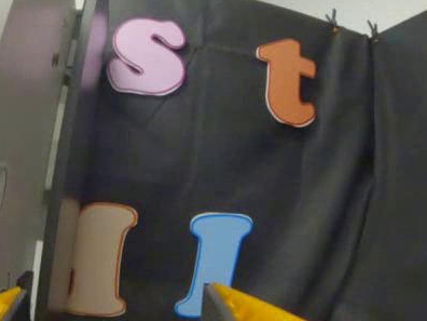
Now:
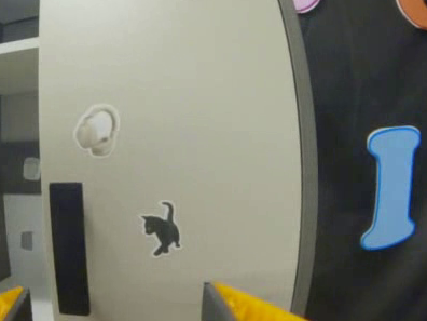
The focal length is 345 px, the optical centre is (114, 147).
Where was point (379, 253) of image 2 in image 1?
[193, 320]
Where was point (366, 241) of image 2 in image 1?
[180, 309]
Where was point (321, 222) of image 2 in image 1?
[132, 285]
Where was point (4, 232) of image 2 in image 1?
out of view
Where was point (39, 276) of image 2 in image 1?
out of view
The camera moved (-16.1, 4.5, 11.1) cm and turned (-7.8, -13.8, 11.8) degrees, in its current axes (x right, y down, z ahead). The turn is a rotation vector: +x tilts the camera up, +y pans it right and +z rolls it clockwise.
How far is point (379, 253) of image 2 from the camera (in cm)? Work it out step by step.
Match in image 1: (193, 320)
Lens distortion: too large to triangulate
Depth by eye ~ 58.8 cm
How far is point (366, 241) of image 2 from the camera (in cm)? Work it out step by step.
Match in image 1: (180, 309)
Lens distortion: too large to triangulate
Depth by eye ~ 59.8 cm
